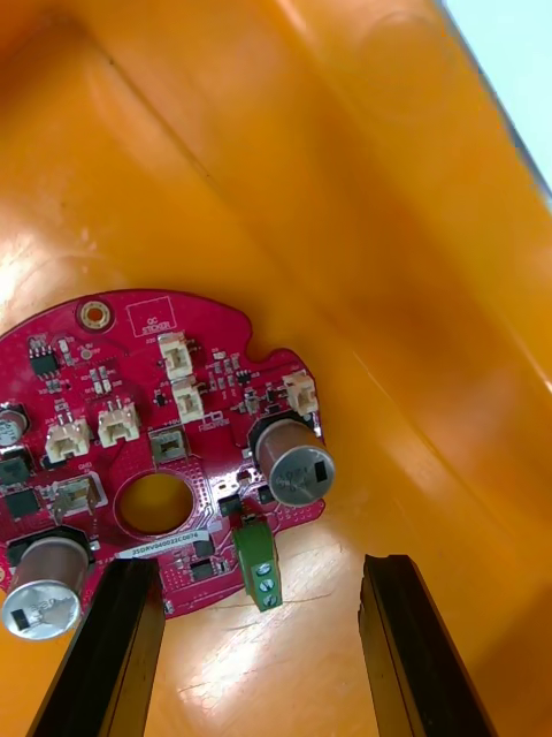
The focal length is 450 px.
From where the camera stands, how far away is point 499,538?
14.8cm

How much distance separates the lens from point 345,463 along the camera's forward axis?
5.17 inches

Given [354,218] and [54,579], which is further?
[354,218]

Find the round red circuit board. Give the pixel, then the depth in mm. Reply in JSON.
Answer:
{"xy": [150, 462], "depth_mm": 109}

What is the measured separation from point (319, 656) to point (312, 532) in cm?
4.2

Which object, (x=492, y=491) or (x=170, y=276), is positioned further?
(x=492, y=491)

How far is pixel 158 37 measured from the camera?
0.104 metres

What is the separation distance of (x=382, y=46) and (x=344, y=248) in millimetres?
52

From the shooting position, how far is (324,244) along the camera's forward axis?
0.120 m

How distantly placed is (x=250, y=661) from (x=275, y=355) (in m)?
0.095

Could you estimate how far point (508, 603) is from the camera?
15.4cm

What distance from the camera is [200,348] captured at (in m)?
0.104

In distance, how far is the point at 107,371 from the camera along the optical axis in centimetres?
10.0

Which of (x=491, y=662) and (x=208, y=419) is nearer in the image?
(x=208, y=419)

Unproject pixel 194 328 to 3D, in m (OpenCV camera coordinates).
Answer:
(-0.016, -0.006, 0.103)

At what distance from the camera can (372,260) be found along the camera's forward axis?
0.124 metres

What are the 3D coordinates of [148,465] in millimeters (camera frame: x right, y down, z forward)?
(-28, 26, 109)

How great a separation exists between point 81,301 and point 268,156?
0.059 m
